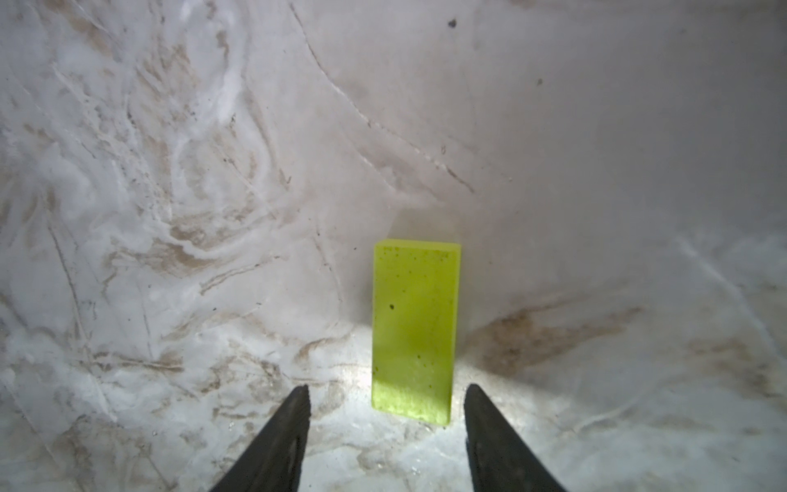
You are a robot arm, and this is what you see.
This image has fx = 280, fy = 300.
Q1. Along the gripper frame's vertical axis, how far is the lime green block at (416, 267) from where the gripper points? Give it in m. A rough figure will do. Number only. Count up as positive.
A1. 0.04

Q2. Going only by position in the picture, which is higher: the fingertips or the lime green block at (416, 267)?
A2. the lime green block at (416, 267)

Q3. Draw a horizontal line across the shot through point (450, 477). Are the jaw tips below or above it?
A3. above

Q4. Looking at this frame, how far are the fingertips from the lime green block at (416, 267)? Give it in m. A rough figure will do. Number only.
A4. 0.04

